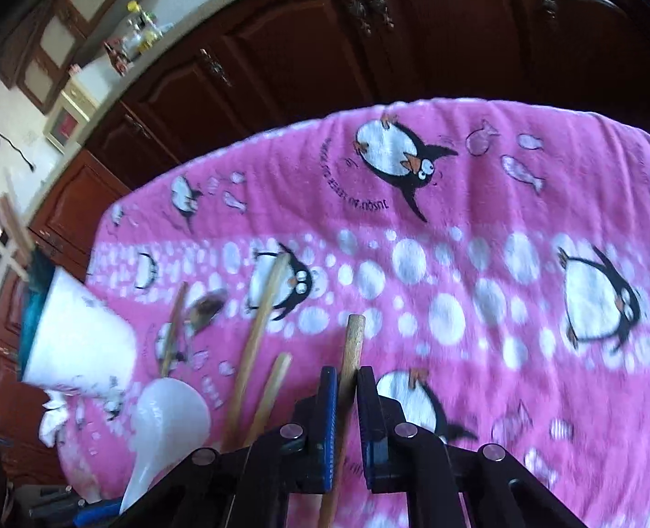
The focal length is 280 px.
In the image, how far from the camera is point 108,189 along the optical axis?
976 millimetres

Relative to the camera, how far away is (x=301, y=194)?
177mm

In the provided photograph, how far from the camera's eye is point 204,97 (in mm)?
697

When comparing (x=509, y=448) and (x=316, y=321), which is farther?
(x=316, y=321)

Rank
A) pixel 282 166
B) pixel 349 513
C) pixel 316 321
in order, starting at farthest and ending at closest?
pixel 282 166 > pixel 316 321 > pixel 349 513

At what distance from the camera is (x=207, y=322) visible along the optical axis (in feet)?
0.640

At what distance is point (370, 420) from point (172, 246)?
253 millimetres

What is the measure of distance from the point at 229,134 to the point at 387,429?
95.1cm

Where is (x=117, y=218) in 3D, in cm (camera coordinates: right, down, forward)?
(-29.7, -7.7, 32.5)

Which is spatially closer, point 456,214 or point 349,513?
point 349,513

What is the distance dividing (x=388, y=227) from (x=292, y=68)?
2.246 ft

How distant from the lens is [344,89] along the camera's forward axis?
2.131ft

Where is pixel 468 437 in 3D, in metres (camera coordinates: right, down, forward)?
(0.062, 0.073, 0.094)

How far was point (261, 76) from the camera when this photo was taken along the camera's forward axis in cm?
63.7

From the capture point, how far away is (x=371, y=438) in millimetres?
70

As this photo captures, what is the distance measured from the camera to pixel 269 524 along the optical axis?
4.1 centimetres

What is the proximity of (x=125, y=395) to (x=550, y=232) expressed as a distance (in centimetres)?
35.0

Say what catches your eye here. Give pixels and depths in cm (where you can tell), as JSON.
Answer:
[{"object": "cup", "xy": [80, 341]}, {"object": "single wooden stick", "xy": [352, 345], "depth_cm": 12.2}, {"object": "white spoon", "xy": [168, 419], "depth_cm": 16.4}]
